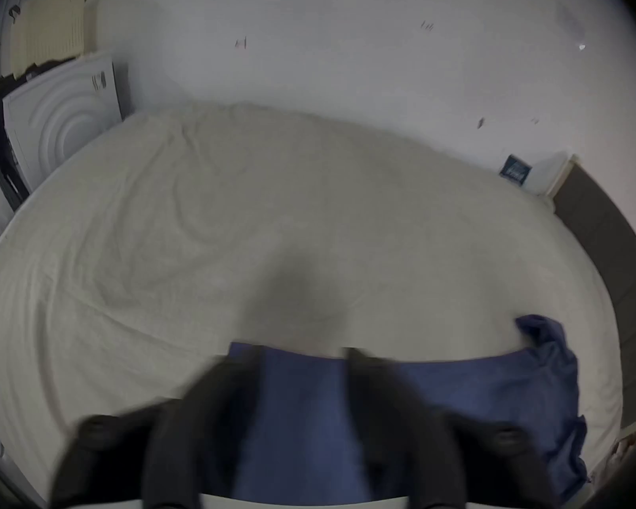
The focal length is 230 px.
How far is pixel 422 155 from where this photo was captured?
0.638 meters

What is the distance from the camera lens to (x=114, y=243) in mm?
239

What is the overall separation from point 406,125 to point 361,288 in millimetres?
783

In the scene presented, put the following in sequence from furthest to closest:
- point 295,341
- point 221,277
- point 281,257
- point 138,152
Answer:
1. point 138,152
2. point 281,257
3. point 221,277
4. point 295,341

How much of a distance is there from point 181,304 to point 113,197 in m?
0.285

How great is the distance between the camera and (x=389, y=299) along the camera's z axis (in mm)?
270

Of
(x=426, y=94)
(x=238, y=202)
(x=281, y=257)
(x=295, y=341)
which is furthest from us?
(x=426, y=94)

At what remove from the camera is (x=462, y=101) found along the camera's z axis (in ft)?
2.058

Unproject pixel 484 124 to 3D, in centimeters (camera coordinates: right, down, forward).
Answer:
(70.0, -52.9, 66.7)

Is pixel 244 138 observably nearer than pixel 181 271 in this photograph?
No

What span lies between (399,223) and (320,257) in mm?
167

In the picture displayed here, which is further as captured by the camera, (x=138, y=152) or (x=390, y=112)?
(x=390, y=112)

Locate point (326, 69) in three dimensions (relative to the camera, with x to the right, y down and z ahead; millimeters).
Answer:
(39, -663, 634)

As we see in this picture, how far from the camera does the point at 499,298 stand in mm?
302

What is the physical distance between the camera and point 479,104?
61.3cm

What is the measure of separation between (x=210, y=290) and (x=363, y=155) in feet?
1.569

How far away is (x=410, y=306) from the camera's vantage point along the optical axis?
0.882 ft

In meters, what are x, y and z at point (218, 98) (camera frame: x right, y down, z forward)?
(-0.409, -0.651, 0.729)

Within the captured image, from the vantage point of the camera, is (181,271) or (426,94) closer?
(181,271)

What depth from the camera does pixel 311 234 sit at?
0.317 metres

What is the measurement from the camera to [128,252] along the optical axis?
9.33 inches

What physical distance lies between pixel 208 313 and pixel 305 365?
4.56 inches

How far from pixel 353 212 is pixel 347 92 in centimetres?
62.3
